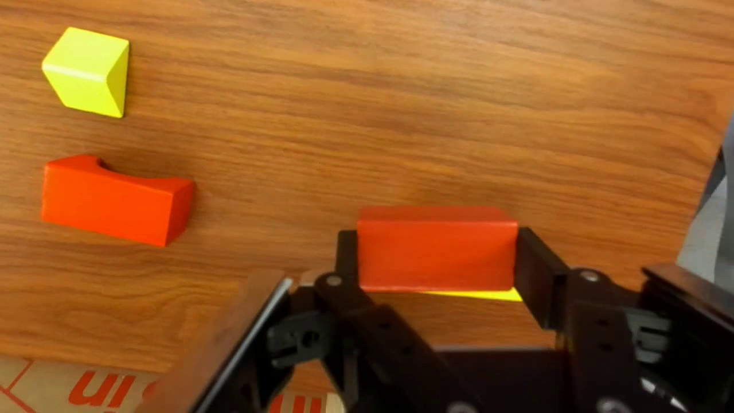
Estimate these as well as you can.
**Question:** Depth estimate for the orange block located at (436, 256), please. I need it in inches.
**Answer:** 6.3

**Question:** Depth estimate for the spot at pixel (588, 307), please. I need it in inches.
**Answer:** 4.1

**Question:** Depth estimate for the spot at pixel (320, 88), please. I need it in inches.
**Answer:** 8.6

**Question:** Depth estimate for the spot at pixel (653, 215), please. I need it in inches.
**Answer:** 9.5

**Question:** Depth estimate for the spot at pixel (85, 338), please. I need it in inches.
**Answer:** 10.0

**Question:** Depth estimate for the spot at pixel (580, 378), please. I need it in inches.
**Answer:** 3.2

